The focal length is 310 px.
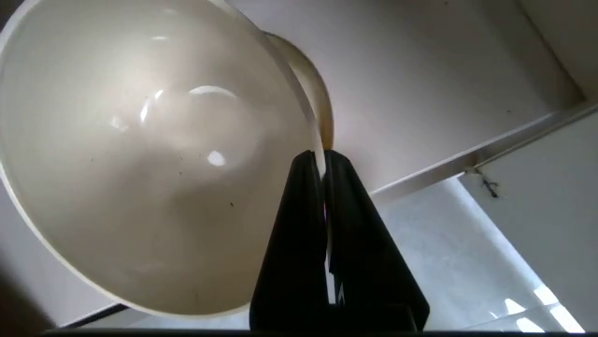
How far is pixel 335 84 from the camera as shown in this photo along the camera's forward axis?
0.673ft

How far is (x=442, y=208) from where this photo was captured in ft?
1.85

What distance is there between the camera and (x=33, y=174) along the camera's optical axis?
15.1 centimetres

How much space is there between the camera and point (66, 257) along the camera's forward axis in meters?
0.15

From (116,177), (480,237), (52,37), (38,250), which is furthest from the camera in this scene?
(480,237)

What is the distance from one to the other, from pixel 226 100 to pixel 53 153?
9.5 cm

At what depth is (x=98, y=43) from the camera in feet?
0.49

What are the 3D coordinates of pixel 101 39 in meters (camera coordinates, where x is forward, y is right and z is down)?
(0.149, -0.096, -0.062)

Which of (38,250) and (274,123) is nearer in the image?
(274,123)

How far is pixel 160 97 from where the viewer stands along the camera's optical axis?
0.19 m

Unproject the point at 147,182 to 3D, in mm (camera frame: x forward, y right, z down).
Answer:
(191, -94, 10)

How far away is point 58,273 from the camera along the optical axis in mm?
260

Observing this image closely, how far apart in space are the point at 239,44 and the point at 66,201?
12.4 cm

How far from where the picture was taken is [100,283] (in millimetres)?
154

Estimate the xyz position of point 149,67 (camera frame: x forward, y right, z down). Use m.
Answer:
(0.173, -0.084, -0.056)

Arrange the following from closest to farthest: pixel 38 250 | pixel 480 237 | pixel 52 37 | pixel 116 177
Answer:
1. pixel 52 37
2. pixel 116 177
3. pixel 38 250
4. pixel 480 237

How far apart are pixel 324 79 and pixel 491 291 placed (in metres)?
0.52

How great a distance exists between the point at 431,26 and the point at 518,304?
53.6 centimetres

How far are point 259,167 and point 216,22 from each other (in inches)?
3.19

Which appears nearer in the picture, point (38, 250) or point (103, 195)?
point (103, 195)

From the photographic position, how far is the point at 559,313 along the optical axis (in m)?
0.49

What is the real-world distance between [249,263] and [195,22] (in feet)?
0.41

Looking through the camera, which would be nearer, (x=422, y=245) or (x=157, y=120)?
(x=157, y=120)
